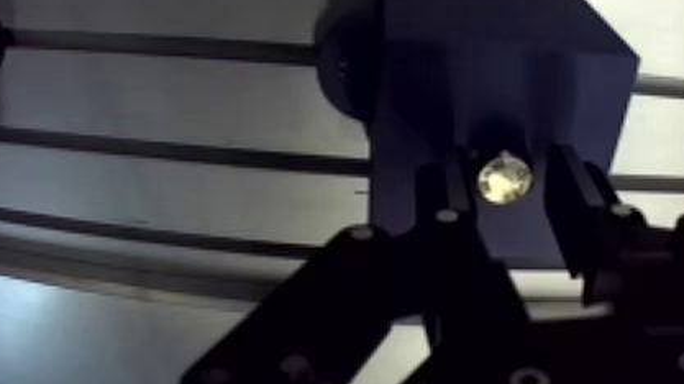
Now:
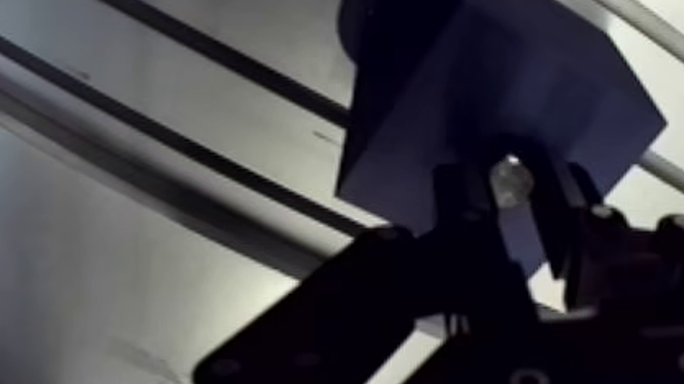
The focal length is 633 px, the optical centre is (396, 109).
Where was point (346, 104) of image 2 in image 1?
[366, 156]
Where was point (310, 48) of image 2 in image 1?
[314, 122]
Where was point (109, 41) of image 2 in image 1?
[148, 186]
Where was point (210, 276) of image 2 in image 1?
hidden
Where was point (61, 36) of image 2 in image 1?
[108, 198]
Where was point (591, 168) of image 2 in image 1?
[590, 137]
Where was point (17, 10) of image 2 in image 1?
[62, 191]
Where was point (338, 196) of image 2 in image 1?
hidden
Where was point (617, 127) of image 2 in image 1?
[596, 90]
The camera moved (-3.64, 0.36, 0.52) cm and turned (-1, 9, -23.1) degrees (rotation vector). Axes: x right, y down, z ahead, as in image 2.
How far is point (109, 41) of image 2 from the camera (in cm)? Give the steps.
Same point in image 1: (148, 186)
Lens distortion: too large to triangulate
Depth by eye: about 24.6 cm
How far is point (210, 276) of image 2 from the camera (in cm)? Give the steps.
Same point in image 1: hidden, so can't triangulate
Depth by eye: about 28.9 cm
